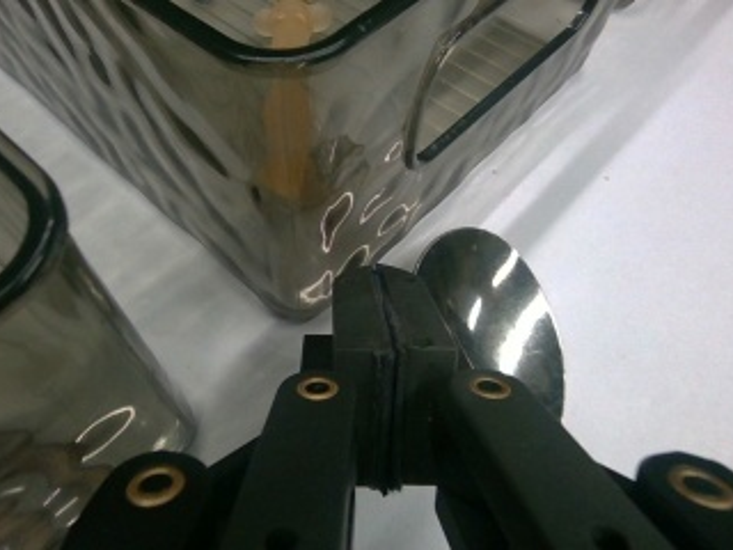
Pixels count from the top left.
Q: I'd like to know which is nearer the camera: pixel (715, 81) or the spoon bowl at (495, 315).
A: The spoon bowl at (495, 315).
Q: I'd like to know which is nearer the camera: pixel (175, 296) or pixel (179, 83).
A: Pixel (179, 83).
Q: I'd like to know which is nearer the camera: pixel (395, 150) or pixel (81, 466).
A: Pixel (81, 466).
